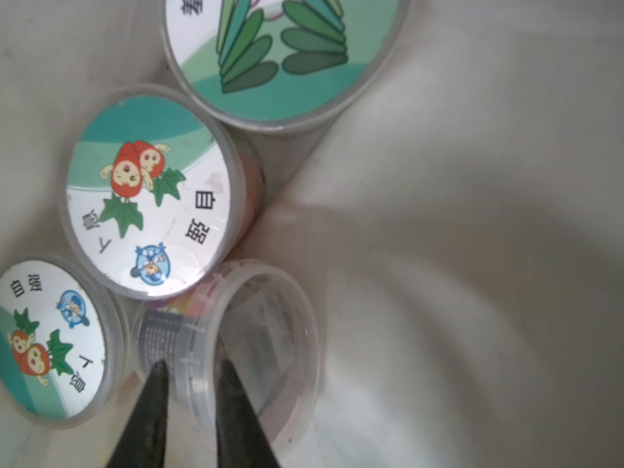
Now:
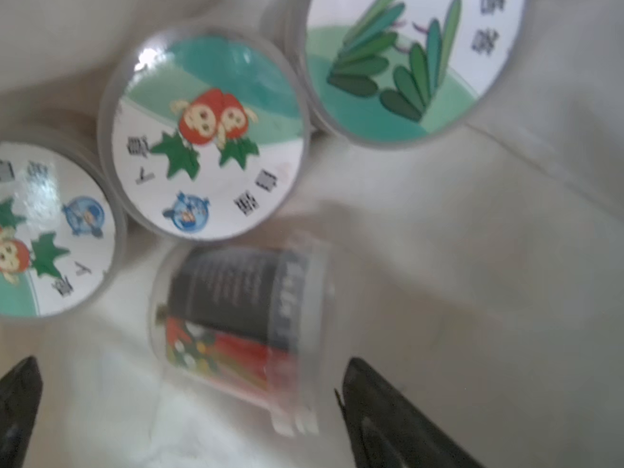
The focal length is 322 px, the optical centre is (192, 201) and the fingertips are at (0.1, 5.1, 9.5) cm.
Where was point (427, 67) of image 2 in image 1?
[314, 10]
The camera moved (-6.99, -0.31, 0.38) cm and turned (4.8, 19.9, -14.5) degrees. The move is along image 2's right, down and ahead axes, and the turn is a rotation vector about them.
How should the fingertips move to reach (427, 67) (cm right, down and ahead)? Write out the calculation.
Same point in image 1: (314, 10)
Lens distortion: small
With the camera's turn undone = (314, 10) rotated by (-4.8, -19.9, 14.5) degrees = (230, 77)
Parallax in x = 230 - 427 = -197 px
Pixels from centre = 230 - 192 = 38 px
Depth = (focal length * move right - pixels from centre * move ahead) / parallax = (322 * (-6.99) - 38 * 0.38) / (-197) = (-2250.78 - 14.44) / (-197) = -2265.22 / (-197) = 11.5 cm
Right of the camera ≈ 8.4 cm
Down from the camera ≈ -4.5 cm
From the fingertips = (right, down, depth) - fingertips = (8.4, -4.5, 11.5) - (0.1, 5.1, 9.5) = (8.3, -9.6, 2.0) cm
Between the fingers? no
